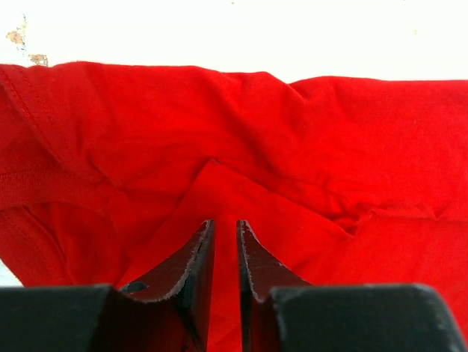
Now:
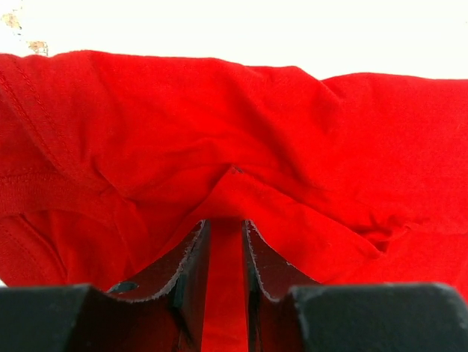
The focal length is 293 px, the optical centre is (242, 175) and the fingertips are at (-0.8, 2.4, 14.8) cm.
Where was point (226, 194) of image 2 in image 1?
[207, 185]
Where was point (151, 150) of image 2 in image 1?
[139, 145]
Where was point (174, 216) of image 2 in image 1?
[162, 205]
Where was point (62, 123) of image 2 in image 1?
[62, 123]
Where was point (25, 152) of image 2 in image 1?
[29, 150]
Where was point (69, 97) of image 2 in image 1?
[67, 101]
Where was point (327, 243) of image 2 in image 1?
[300, 228]
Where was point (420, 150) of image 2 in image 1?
[381, 143]
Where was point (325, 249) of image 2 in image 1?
[299, 234]
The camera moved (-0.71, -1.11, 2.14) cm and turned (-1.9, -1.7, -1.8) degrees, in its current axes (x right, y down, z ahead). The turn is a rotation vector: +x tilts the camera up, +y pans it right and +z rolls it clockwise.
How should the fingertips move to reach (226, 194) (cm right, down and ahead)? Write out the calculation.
Same point in image 1: (207, 185)
Lens distortion: small
Corrected for the turn = (207, 185) rotated by (1.9, 1.7, 1.8) degrees = (216, 174)
Shift in y = 174 - 194 = -20 px
Pixels from centre = 174 - 175 = -1 px
Depth = (focal length * move down - pixels from centre * move ahead) / shift = (293 * (-1.11) - (-1) * 2.14) / (-20) = (-325.23 - (-2.14)) / (-20) = -323.09 / (-20) = 16.2 cm
Right of the camera = (x - centre x) * depth / focal length = (226 - 242) * 16.2 / 293 = -0.9 cm
Down from the camera = (y - centre y) * depth / focal length = (194 - 175) * 16.2 / 293 = 1.1 cm
From the fingertips = (right, down, depth) - fingertips = (-0.9, 1.1, 16.2) - (-0.8, 2.4, 14.8) = (-0.1, -1.3, 1.4) cm
Would closing now pinch that exact spot? no
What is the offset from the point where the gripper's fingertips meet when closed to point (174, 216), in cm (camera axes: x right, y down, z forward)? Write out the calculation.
Same point in image 1: (162, 205)
Lens distortion: small
Corrected for the turn = (162, 205) rotated by (1.9, 1.7, 1.8) degrees = (171, 193)
Shift in y = 193 - 216 = -23 px
Pixels from centre = 193 - 175 = 18 px
Depth = (focal length * move down - pixels from centre * move ahead) / shift = (293 * (-1.11) - 18 * 2.14) / (-23) = (-325.23 - 38.52) / (-23) = -363.75 / (-23) = 15.8 cm
Right of the camera = (x - centre x) * depth / focal length = (174 - 242) * 15.8 / 293 = -3.7 cm
Down from the camera = (y - centre y) * depth / focal length = (216 - 175) * 15.8 / 293 = 2.2 cm
From the fingertips = (right, down, depth) - fingertips = (-3.7, 2.2, 15.8) - (-0.8, 2.4, 14.8) = (-2.9, -0.2, 1.0) cm
Would closing now pinch that exact spot? maybe
